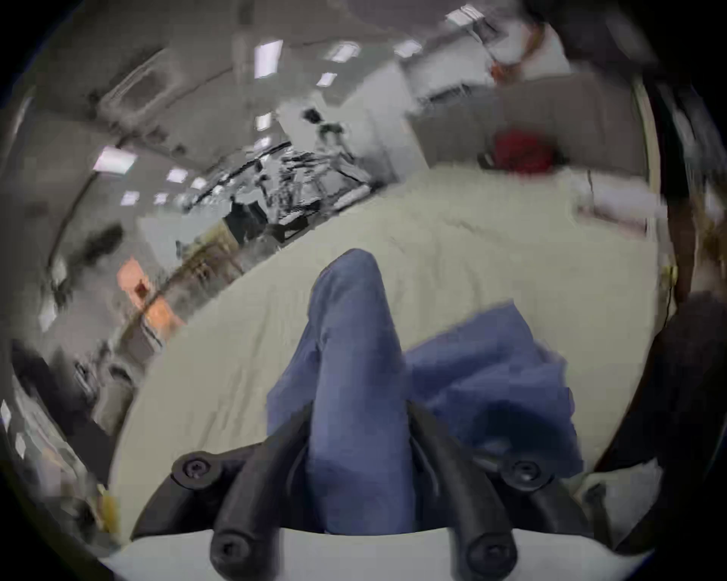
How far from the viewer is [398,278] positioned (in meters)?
0.349

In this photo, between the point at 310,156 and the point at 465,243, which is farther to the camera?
the point at 310,156

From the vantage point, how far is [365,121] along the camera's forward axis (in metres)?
2.700

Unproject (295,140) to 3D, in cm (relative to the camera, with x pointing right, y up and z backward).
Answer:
(-177.2, 396.1, -455.2)

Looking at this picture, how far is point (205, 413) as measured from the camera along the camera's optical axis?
0.281 meters

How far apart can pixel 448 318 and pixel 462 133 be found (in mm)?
931

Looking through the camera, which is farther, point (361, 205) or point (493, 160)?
point (361, 205)

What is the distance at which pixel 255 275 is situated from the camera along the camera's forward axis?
33.20 inches

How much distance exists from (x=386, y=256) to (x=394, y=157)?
314.2 centimetres

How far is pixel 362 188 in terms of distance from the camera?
7.687 feet

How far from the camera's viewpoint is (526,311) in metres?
0.192

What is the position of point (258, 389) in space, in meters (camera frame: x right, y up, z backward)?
(-0.157, -0.147, -0.276)

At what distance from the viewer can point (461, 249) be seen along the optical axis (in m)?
0.335

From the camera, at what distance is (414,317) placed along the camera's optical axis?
26.3 centimetres

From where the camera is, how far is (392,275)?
36.3 cm

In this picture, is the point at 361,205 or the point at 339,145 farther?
the point at 339,145

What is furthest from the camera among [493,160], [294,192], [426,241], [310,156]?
[294,192]

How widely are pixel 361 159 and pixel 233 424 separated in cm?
432.2

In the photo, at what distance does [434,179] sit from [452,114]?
33.1 cm

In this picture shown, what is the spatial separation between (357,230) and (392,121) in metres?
2.742

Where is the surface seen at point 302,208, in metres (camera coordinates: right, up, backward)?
(-1.335, 1.816, -4.374)

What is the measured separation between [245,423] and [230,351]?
231 millimetres

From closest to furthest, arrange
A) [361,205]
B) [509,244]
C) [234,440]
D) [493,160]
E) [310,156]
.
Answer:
[234,440]
[509,244]
[493,160]
[361,205]
[310,156]
